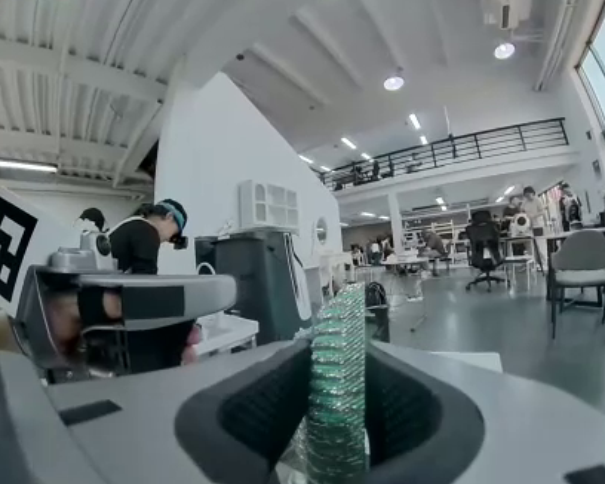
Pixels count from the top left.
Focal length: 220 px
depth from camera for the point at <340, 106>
The depth is 641.5 centimeters.
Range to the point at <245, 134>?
That's 313.4 centimeters.
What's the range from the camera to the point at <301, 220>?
I'd say 401.4 centimeters.
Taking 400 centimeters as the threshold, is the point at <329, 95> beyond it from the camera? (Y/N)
Y
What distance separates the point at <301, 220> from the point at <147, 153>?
Just about 263.2 centimeters.
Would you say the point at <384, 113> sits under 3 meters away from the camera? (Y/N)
N
